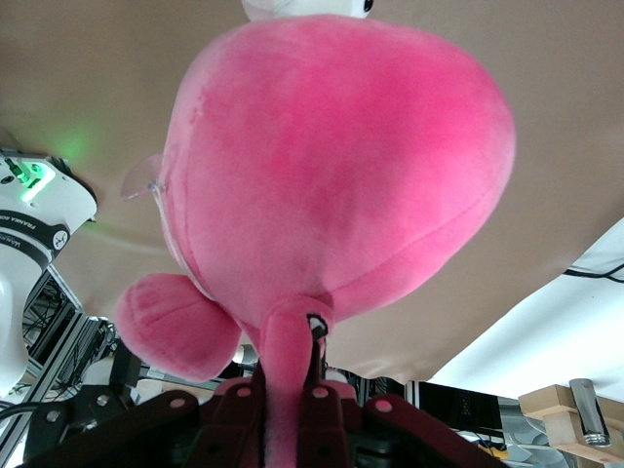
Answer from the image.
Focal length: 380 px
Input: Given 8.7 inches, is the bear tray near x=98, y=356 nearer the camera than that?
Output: not found
